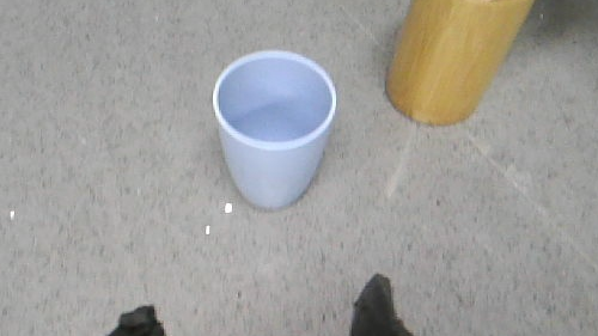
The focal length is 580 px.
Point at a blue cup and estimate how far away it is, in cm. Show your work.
Position in the image: (274, 99)
Opposite edges: (264, 52), (296, 200)
Span in the image = √((296 - 264)² + (200 - 52)²) = 151 px
Physical span ≈ 11.1 cm
Depth = focal length · physical span / span in the image = 580 · 11.1 / 151 = 42.6 cm
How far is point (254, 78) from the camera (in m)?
0.401
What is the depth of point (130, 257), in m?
0.432
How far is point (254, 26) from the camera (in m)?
0.546
